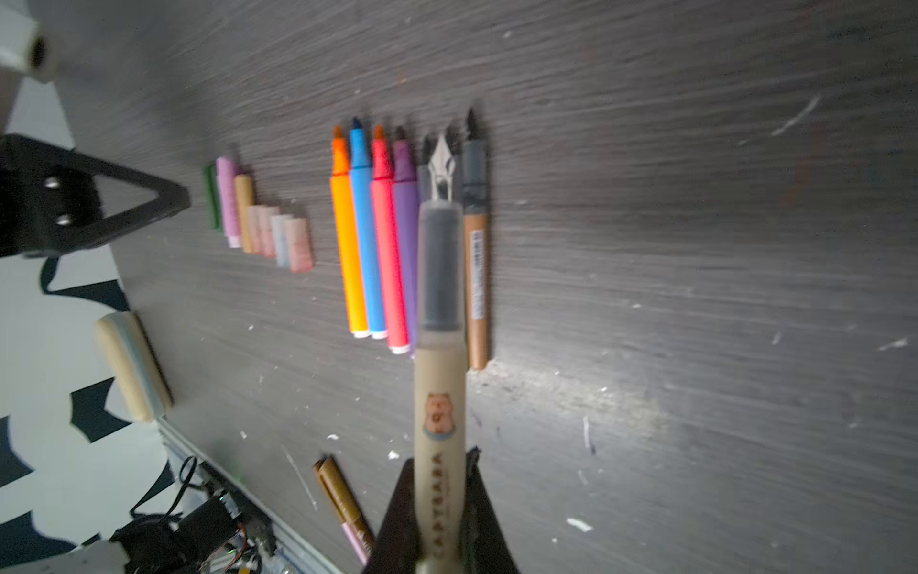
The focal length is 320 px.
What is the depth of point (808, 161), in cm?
9.9
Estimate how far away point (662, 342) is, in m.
0.133
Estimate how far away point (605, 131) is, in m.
0.125
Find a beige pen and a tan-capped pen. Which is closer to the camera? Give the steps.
Beige pen: pixel (441, 359), depth ≈ 7.2 cm
Tan-capped pen: pixel (326, 471), depth ≈ 29.9 cm
Comparison: 7.2 < 29.9
Closer: beige pen
